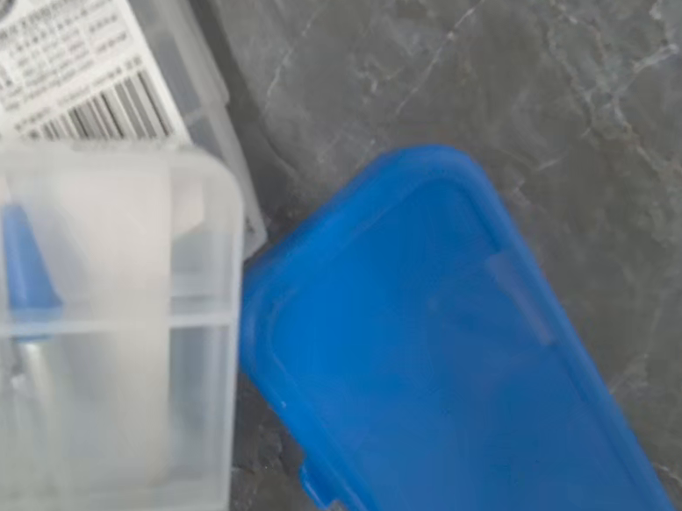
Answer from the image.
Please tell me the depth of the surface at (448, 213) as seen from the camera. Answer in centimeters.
It's about 11.5 cm away.

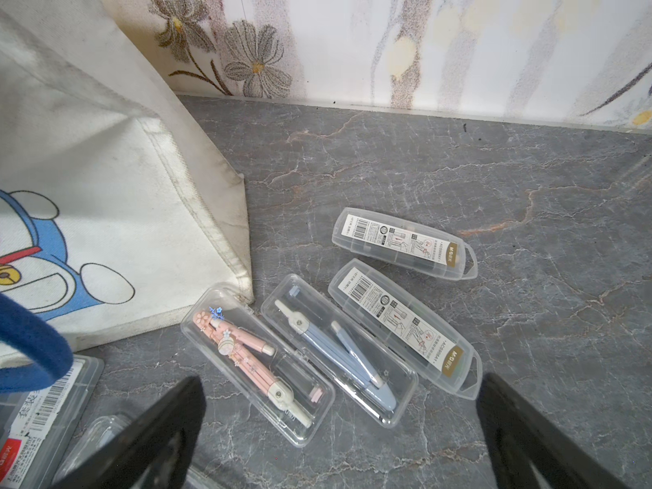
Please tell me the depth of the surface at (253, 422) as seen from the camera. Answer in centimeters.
It's about 22.3 cm away.

